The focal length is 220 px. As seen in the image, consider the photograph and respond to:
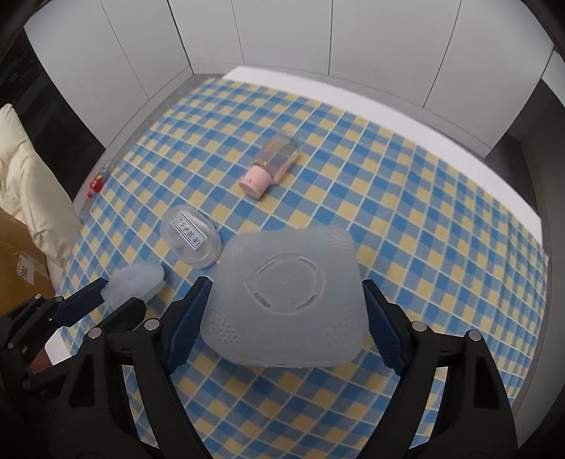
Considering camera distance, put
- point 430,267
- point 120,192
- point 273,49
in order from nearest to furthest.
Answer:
1. point 430,267
2. point 120,192
3. point 273,49

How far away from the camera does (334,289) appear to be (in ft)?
0.319

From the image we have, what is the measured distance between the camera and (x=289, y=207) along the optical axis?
0.571 ft

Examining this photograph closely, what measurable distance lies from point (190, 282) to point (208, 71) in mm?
1396

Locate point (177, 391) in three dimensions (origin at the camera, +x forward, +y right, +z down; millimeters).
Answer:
(119, -85, 135)

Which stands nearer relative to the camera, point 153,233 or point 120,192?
point 153,233

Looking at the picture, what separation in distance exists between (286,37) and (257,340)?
1092 millimetres

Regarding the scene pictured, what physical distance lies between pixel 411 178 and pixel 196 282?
0.647 ft

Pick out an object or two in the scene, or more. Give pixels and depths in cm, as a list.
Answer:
- large frosted square container [286, 296]: 9.9 cm
- white label [190, 236]: 15.2 cm
- pink cap [256, 182]: 16.1 cm

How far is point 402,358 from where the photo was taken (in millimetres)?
57

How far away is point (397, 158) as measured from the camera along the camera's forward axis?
0.614ft

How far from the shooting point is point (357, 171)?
183mm

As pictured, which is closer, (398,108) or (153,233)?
(153,233)

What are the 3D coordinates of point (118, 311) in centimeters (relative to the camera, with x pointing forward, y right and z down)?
(9.4, -9.9, 5.3)

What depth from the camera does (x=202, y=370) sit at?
0.127 meters

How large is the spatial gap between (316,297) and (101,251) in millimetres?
221

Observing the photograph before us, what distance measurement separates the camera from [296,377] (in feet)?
0.407

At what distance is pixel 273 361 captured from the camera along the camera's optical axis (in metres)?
0.087
